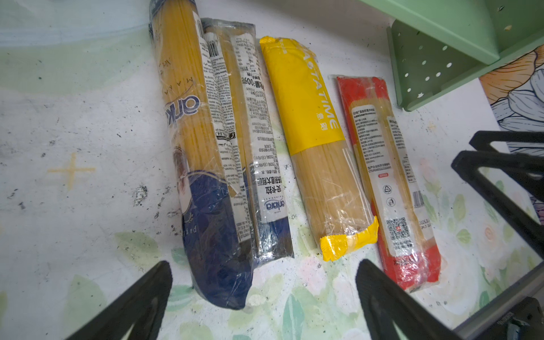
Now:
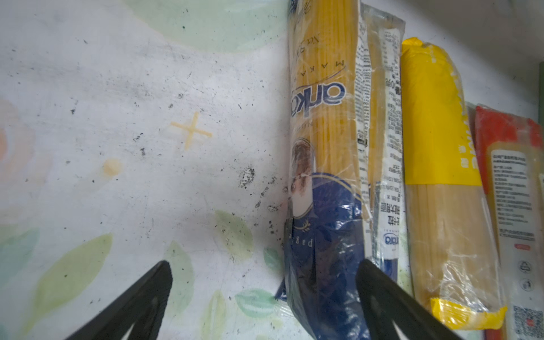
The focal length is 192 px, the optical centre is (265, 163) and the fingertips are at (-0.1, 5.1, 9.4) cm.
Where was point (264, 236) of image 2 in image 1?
[169, 240]
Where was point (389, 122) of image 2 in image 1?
[251, 113]
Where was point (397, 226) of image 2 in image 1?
[278, 192]
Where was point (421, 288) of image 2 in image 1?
[316, 233]
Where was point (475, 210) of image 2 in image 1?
[338, 160]
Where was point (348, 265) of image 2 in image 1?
[222, 234]
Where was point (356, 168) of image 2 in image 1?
[218, 159]
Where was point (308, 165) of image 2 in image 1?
[183, 168]
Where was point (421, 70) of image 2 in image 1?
[276, 62]
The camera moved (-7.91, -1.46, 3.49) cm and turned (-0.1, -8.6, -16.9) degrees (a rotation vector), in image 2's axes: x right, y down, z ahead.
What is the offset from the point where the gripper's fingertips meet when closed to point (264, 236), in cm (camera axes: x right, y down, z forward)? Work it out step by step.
Match in image 1: (169, 240)
Lens distortion: small
Corrected for the turn = (169, 240) rotated by (0.1, 8.6, 16.9) degrees = (186, 209)
Parallax in x = 186 − 264 = -78 px
Pixels from centre = 186 − 265 = -79 px
Depth = (focal length × move right − pixels from centre × move ahead) ÷ parallax = (192 × (-7.91) − (-79) × 3.49) ÷ (-78) = (-1518.72 − (-275.71)) ÷ (-78) = -1243.01 ÷ (-78) = 15.9 cm
Right of the camera ≈ 0.0 cm
Down from the camera ≈ 5.7 cm
From the fingertips = (right, down, depth) − fingertips = (0.0, 5.7, 15.9) − (-0.1, 5.1, 9.4) = (0.1, 0.6, 6.5) cm
Between the fingers? no
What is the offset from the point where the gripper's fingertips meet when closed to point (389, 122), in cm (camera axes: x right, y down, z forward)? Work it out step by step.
Match in image 1: (251, 113)
Lens distortion: small
Corrected for the turn = (251, 113) rotated by (0.1, 8.6, 16.9) degrees = (295, 115)
Parallax in x = 295 − 389 = -94 px
Pixels from centre = 295 − 265 = 30 px
Depth = (focal length × move right − pixels from centre × move ahead) ÷ parallax = (192 × (-7.91) − 30 × 3.49) ÷ (-94) = (-1518.72 − 104.7) ÷ (-94) = -1623.42 ÷ (-94) = 17.3 cm
Right of the camera ≈ 11.3 cm
Down from the camera ≈ -3.4 cm
From the fingertips = (right, down, depth) − fingertips = (11.3, -3.4, 17.3) − (-0.1, 5.1, 9.4) = (11.4, -8.5, 7.9) cm
Between the fingers? no
